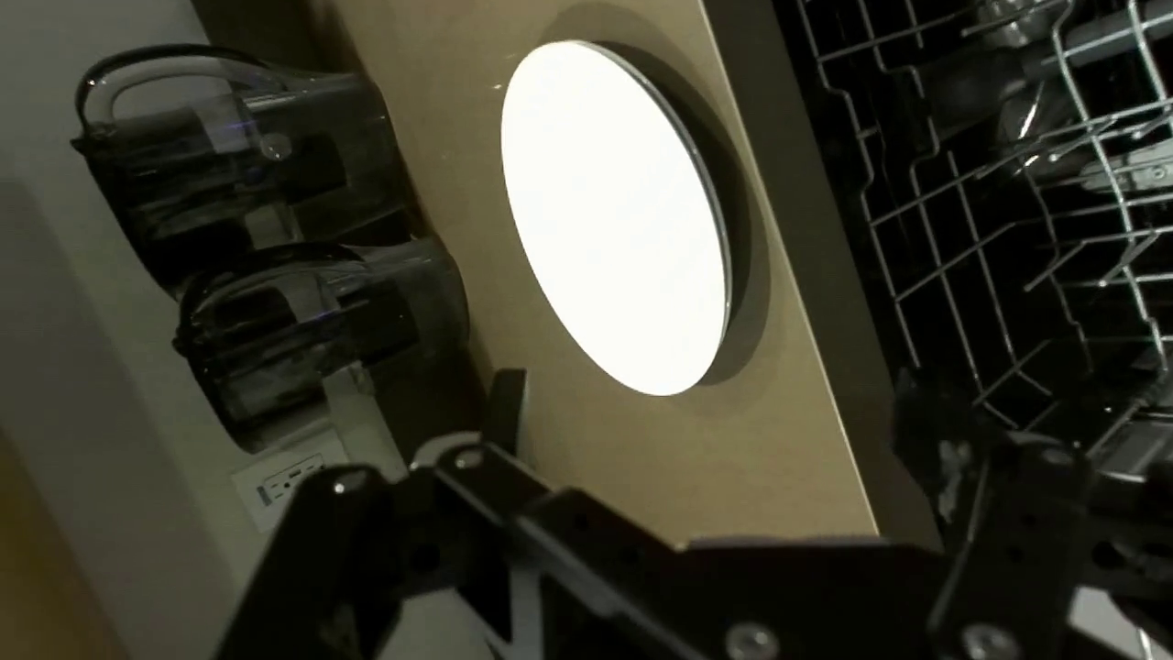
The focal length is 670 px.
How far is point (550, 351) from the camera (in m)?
0.583
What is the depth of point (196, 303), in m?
0.567
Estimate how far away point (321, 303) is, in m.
0.647
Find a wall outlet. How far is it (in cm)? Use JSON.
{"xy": [267, 482], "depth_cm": 77.8}
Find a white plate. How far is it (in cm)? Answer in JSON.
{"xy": [612, 200], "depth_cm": 37.3}
